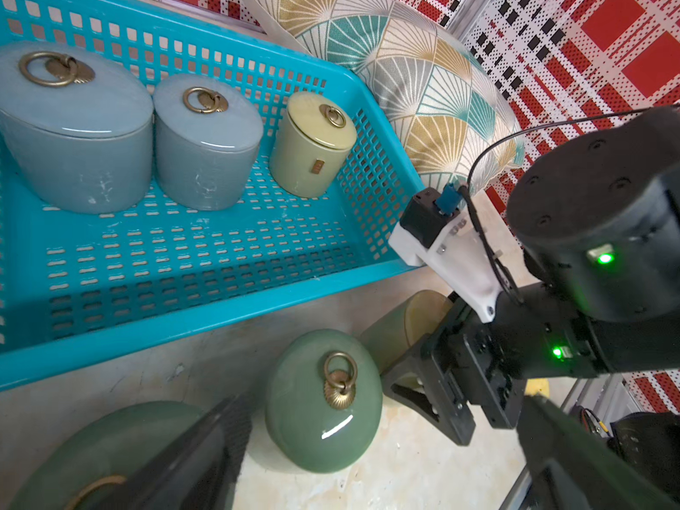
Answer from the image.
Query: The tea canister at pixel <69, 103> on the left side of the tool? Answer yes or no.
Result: yes
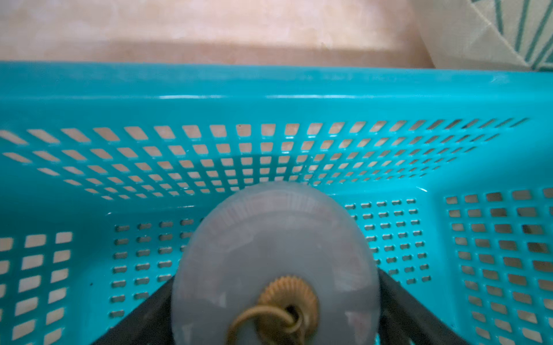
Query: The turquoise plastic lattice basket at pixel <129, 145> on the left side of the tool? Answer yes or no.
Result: yes
